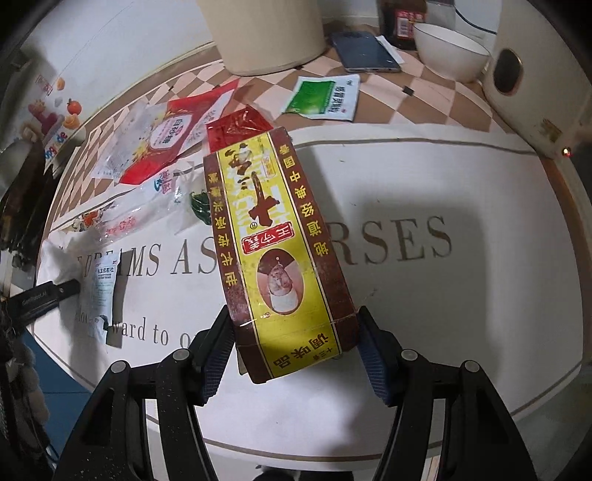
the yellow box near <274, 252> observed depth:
10.7 cm
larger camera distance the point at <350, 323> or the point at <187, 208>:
the point at <187, 208>
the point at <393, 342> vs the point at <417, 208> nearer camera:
the point at <393, 342>
